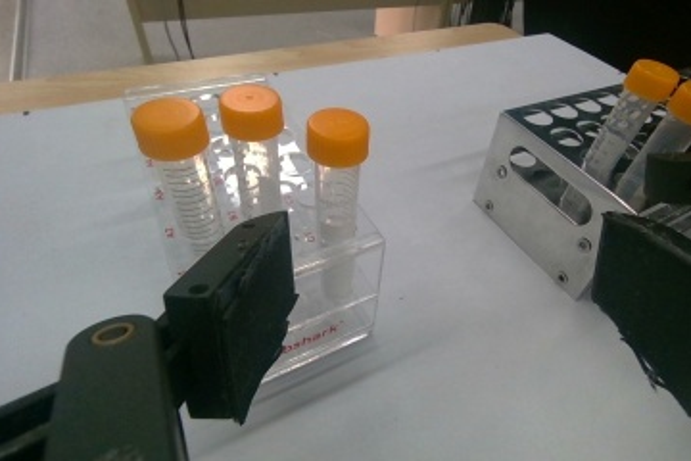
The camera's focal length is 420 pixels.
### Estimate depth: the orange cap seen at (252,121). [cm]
14 cm

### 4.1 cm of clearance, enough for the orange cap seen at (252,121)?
yes

